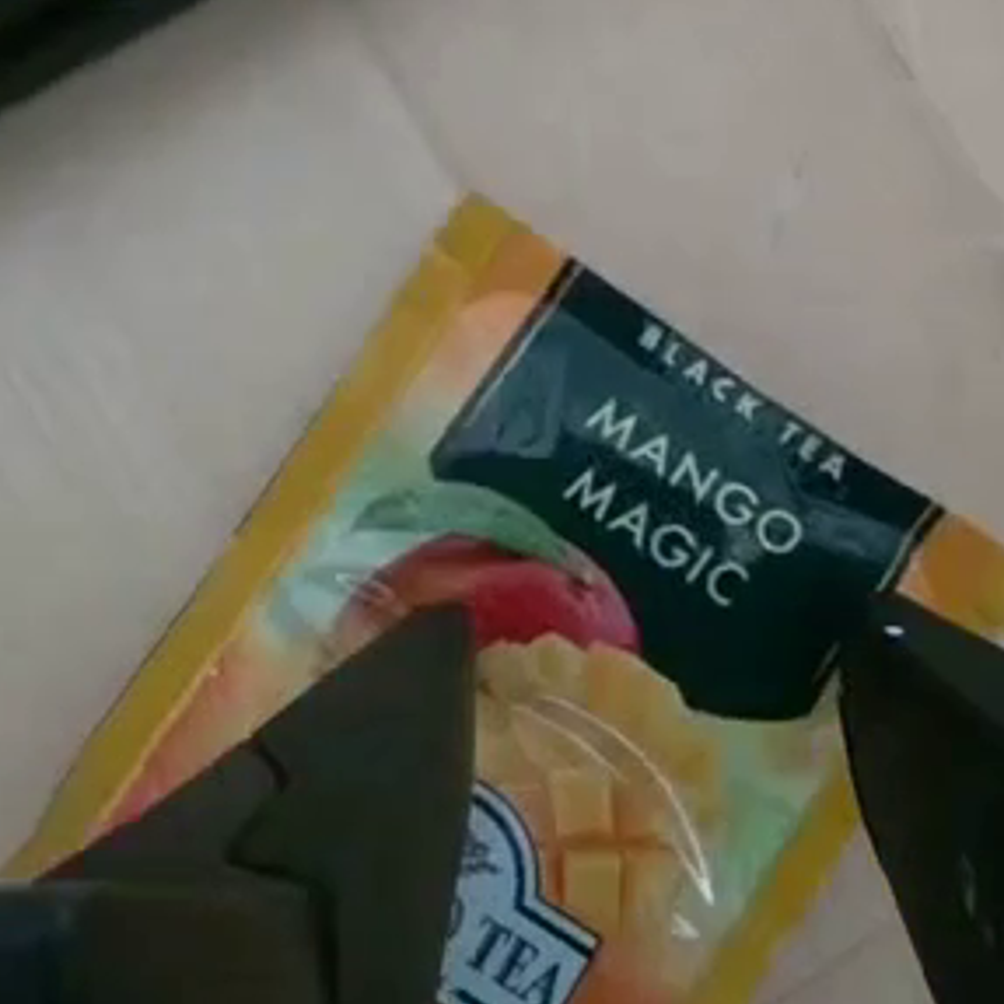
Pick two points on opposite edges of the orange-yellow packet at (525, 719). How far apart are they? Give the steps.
Physical span: about 6.4 cm
Edge pixels: (243, 525), (799, 907)
Span in the image = sqrt((799 - 243)^2 + (907 - 525)^2) = 675 px
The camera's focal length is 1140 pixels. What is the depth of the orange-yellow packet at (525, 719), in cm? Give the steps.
Distance = focal length * physical span / span in the image = 1140 * 6.4 / 675 = 10.8 cm
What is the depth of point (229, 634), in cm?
10.6
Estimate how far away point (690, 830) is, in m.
0.105
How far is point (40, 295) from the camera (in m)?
0.111
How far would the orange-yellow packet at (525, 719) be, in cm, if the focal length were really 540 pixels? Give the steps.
Distance = focal length * physical span / span in the image = 540 * 6.4 / 675 = 5.1 cm
